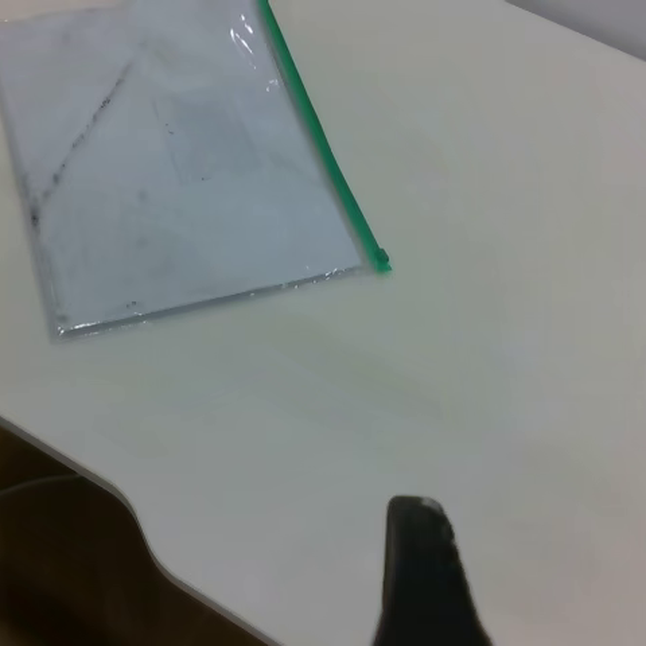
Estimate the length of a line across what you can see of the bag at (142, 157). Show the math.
Physical size ≈ 23.6 cm
Opposite edges: (18, 183), (319, 121)
Size in pixels = √((319 - 18)² + (183 - 121)²) = 307 px
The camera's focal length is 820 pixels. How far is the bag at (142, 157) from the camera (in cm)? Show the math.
Distance from the camera = focal length × physical size / size in pixels = 820 × 23.6 / 307 = 63.0 cm
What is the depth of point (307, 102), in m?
0.662
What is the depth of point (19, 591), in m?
1.226
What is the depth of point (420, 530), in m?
0.111
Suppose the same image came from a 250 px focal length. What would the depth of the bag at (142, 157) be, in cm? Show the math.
Distance from the camera = focal length × physical size / size in pixels = 250 × 23.6 / 307 = 19.2 cm
